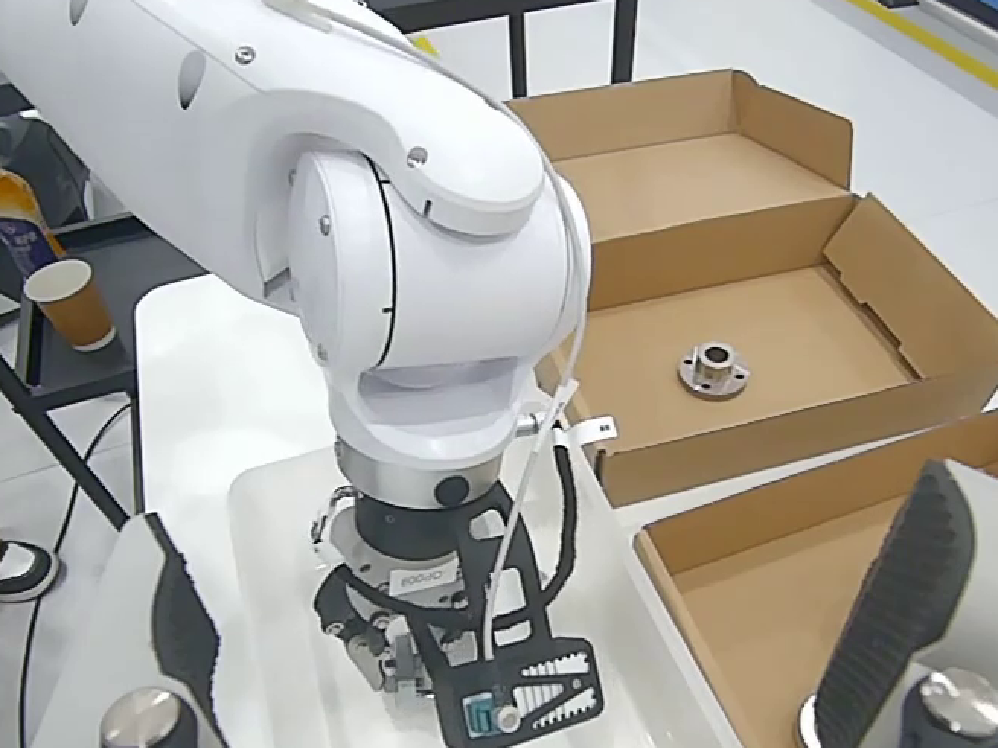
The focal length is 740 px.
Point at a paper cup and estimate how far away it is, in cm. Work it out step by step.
Pixel: (64, 291)
Endpoints: (50, 264), (93, 349)
Span in the image = sqrt((93 - 50)^2 + (349 - 264)^2) = 95 px
Real span: about 11.1 cm
Distance = focal length * real span / span in the image = 740 * 11.1 / 95 = 86.5 cm
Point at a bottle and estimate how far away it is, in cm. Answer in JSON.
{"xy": [3, 197], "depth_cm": 87.5}
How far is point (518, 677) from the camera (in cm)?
31.3
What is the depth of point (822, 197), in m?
0.647
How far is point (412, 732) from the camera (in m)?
0.406
